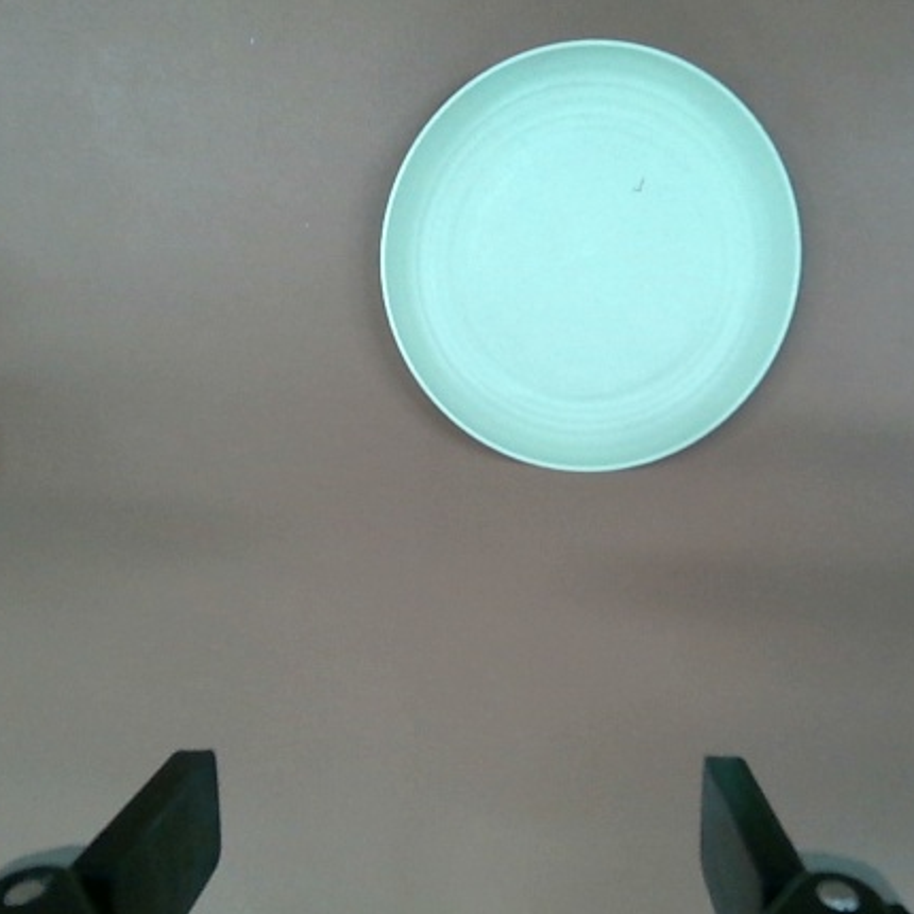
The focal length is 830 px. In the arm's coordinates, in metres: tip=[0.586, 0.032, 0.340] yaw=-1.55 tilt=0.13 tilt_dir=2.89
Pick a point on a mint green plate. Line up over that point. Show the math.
Mint green plate: at (589, 249)
Where the gripper would land: (516, 446)
Offset right in the image ~ 0.042 m
Offset up in the image ~ 0.110 m
Image right, in the arm's axes = (cos(yaw), sin(yaw)) = (cos(-1.55), sin(-1.55)) = (0.021, -1.000)
Image up, in the arm's axes = (-sin(yaw), cos(yaw)) = (1.000, 0.021)
Move = offset right * image right + offset up * image up = 0.042 * (0.021, -1.000) + 0.110 * (1.000, 0.021) = (0.111, -0.040) m
New position = tip + move = (0.586, 0.032) + (0.111, -0.040) = (0.697, -0.008) m
Distance to move = sqrt(0.111**2 + (-0.040)**2) = 0.118 m
Lined up to begin with (within 0.02 m)? 0.118 >= 0.02, so no
